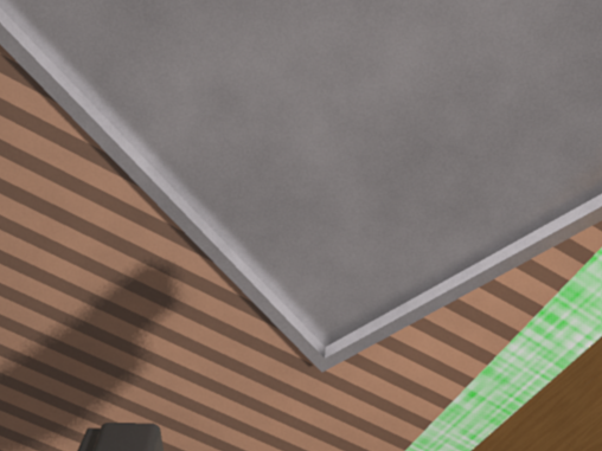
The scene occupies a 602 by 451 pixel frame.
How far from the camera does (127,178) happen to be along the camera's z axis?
31.7 cm

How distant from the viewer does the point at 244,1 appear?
0.901 feet

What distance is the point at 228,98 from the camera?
0.964 feet

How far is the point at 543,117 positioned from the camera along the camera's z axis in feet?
0.95

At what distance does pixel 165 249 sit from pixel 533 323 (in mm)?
156

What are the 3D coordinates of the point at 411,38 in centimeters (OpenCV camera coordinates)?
(3.8, -6.3, 27.8)

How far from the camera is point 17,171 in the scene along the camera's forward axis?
31.8cm

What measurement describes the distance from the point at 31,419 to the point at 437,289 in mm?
200

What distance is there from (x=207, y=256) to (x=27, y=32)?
10.8 centimetres

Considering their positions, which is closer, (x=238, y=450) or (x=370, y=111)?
(x=370, y=111)

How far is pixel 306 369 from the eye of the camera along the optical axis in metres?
0.36

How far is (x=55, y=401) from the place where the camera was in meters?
0.38

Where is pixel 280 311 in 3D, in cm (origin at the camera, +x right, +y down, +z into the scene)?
(-0.8, 3.5, 33.5)

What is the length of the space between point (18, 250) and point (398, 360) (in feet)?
0.54

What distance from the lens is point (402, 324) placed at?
0.34 meters
